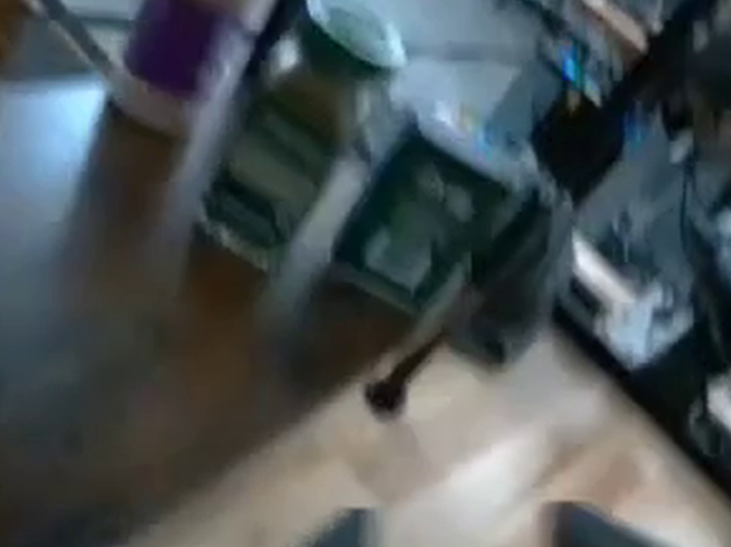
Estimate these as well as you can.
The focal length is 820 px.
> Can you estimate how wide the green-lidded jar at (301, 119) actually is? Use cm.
About 4.7 cm.
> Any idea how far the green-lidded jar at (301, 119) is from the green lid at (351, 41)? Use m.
They're about 0.041 m apart.
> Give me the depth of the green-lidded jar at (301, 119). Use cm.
37.7 cm, roughly.
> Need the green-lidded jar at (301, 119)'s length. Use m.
I make the green-lidded jar at (301, 119) about 0.125 m.
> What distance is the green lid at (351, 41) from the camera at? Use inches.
14.3 in, roughly.
